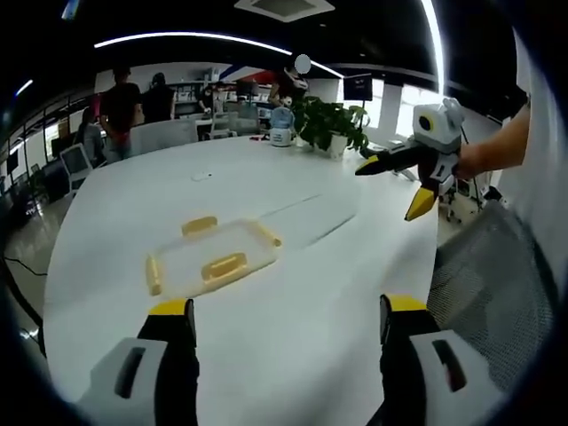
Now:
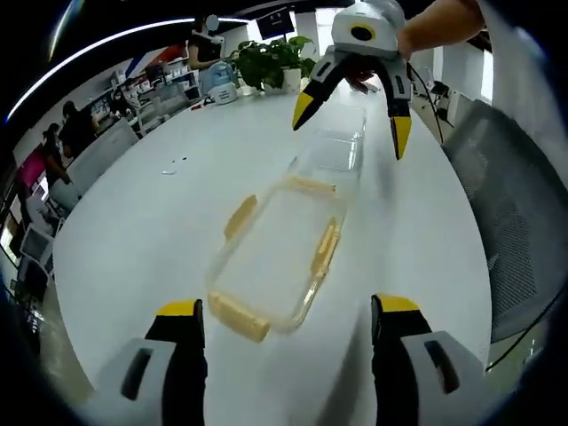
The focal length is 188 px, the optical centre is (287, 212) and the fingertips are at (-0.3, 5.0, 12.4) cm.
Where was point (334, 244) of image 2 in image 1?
[235, 274]
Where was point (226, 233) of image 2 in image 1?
[184, 231]
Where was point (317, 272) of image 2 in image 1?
[206, 280]
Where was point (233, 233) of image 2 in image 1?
[189, 233]
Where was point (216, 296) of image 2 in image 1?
[152, 262]
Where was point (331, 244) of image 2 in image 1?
[232, 271]
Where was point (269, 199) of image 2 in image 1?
[228, 228]
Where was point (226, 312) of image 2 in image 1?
[150, 272]
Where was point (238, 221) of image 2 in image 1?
[196, 228]
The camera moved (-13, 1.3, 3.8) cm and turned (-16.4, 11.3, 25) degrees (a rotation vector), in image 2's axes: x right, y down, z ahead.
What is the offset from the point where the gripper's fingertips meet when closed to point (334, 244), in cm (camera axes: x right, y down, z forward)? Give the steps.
In image 1: (235, 274)
Lens distortion: small
Corrected for the turn = (235, 274) rotated by (16.4, -11.3, -25) degrees = (219, 245)
Parallax in x = 219 − 334 = -115 px
Pixels from centre = 219 − 287 = -68 px
Depth = (focal length × move right − pixels from centre × move ahead) / parallax = (188 × (-13) − (-68) × 3.8) / (-115) = (-2444 − (-258.4)) / (-115) = -2185.6 / (-115) = 19.0 cm
Right of the camera = (x − centre x) × depth / focal length = (334 − 287) × 19.0 / 188 = 4.8 cm
Down from the camera = (y − centre y) × depth / focal length = (244 − 212) × 19.0 / 188 = 3.2 cm
Offset = (right, down, depth) − fingertips = (4.8, 3.2, 19.0) − (-0.3, 5.0, 12.4) = (5.1, -1.8, 6.6) cm
Between the fingers? no
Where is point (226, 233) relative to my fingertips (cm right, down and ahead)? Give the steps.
In image 1: (184, 231)
Lens distortion: too large to triangulate
Depth ≈ 18.8 cm
Right of the camera ≈ -6.3 cm
Down from the camera ≈ 2.2 cm
Offset = (right, down, depth) − fingertips = (-6.3, 2.2, 18.8) − (-0.3, 5.0, 12.4) = (-6.0, -2.8, 6.4) cm
Between the fingers? no
